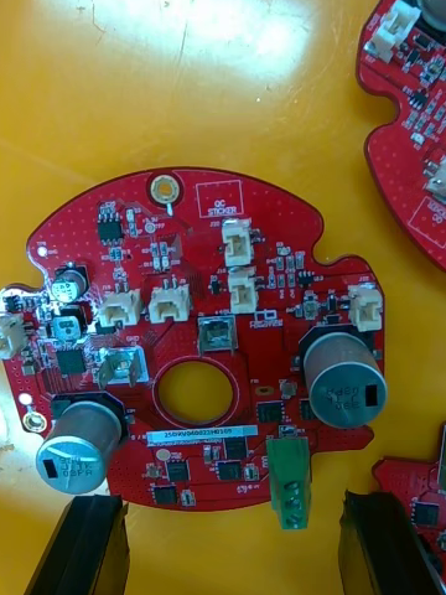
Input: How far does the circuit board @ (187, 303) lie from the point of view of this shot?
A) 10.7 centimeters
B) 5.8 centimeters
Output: A
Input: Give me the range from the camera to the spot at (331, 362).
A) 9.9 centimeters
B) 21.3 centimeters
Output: A
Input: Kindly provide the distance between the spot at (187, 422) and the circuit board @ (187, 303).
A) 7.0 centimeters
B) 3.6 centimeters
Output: B
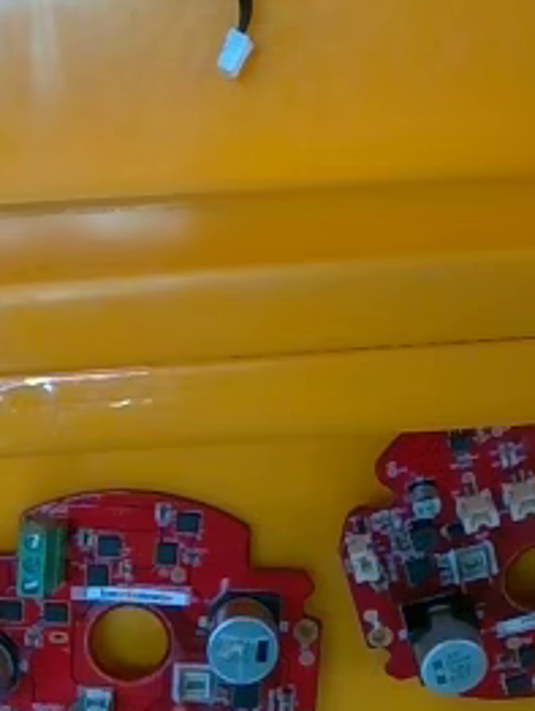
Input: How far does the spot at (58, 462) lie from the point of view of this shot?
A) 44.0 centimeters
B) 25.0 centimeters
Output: B
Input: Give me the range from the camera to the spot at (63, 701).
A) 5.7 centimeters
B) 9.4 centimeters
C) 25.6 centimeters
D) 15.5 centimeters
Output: C
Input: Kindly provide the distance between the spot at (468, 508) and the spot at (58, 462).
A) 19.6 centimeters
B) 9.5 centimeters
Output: B
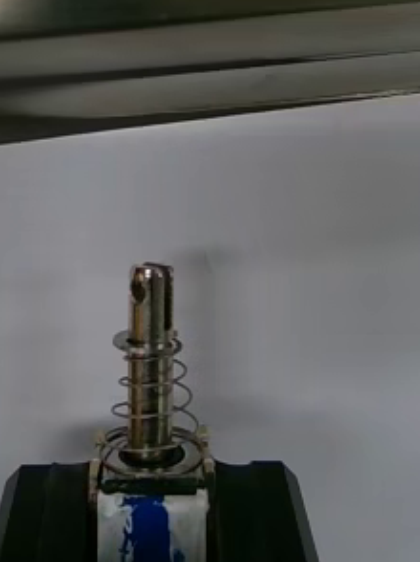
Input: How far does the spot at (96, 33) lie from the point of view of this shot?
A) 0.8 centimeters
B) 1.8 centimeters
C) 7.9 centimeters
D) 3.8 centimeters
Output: C
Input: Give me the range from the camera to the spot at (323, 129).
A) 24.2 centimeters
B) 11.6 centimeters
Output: B
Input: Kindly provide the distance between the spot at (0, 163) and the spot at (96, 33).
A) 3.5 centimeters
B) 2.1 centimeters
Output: A
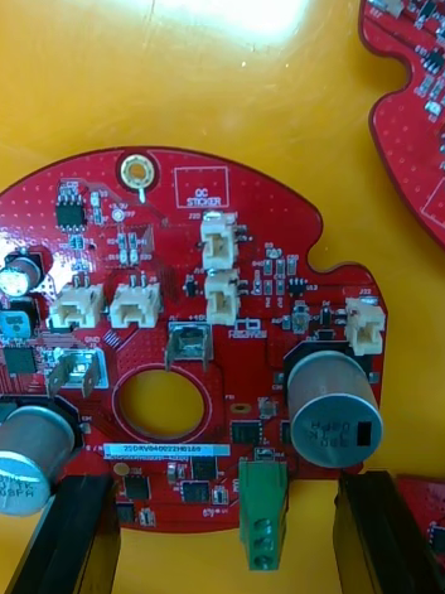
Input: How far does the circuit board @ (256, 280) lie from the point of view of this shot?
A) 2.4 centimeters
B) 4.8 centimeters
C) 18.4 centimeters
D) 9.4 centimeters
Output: D
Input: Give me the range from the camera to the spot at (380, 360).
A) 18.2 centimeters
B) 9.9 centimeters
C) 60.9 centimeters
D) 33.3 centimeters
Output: B
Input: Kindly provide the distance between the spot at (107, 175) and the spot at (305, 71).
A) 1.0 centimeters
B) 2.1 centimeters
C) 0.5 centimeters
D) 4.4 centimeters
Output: D
